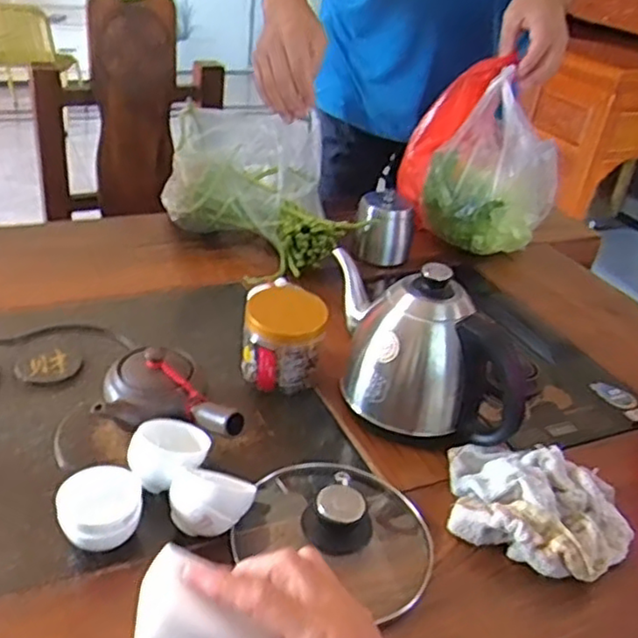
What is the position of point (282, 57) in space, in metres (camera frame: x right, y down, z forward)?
(-0.047, -0.330, 0.856)

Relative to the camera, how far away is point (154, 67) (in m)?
1.423

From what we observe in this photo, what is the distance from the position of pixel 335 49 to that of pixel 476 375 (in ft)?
2.477

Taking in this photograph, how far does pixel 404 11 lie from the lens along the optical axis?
1.075 metres

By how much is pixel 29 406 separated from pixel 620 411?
621 millimetres

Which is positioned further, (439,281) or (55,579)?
(439,281)

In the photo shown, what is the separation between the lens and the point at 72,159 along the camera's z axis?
1432 millimetres

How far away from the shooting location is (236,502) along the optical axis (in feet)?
1.675

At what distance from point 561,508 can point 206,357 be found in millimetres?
383

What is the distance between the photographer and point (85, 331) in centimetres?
74.7

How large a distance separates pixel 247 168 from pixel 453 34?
1.280 ft

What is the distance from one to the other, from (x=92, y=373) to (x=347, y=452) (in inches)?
10.97

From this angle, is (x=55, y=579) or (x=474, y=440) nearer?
(x=55, y=579)

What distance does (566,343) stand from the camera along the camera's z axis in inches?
33.83

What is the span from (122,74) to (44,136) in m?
0.209

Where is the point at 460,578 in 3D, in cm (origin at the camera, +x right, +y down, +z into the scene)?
(11.2, 20.6, 53.6)

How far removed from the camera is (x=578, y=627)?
51.6 centimetres

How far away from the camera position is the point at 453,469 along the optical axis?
62.2 centimetres

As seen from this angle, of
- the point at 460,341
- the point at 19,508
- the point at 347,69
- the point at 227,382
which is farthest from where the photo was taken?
the point at 347,69

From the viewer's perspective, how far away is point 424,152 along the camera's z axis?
1006 millimetres

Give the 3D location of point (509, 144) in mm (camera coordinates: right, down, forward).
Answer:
(251, -230, 910)

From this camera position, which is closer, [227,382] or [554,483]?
[554,483]

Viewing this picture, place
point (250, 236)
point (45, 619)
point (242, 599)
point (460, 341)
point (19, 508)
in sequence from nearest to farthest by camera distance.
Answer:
point (242, 599), point (45, 619), point (19, 508), point (460, 341), point (250, 236)
